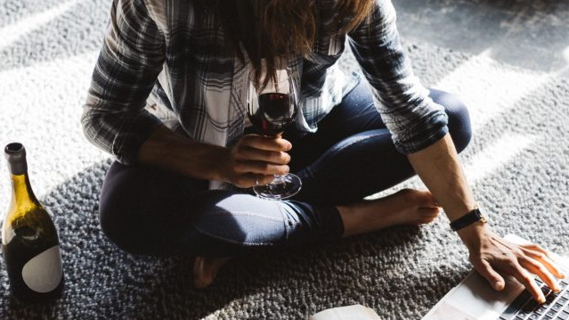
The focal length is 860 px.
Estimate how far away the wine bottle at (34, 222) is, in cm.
131.0
